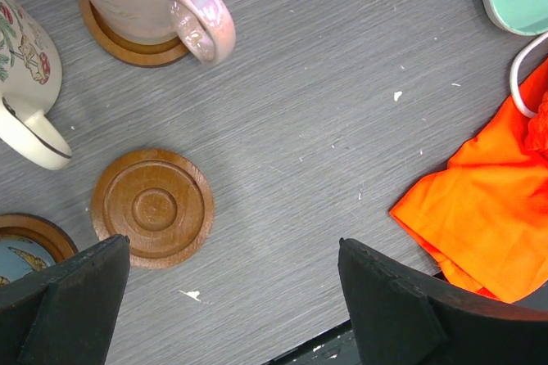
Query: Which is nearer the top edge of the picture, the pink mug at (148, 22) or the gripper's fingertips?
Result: The pink mug at (148, 22).
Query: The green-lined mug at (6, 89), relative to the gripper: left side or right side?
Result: Left.
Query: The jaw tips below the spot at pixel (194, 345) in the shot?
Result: No.
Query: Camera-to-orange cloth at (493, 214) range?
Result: 351 mm.
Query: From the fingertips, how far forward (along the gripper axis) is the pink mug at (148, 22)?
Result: 171 mm.
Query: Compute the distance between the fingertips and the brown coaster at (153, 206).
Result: 188 mm.
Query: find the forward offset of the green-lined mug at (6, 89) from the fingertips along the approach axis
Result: 111 mm.
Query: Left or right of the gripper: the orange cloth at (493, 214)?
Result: Right.
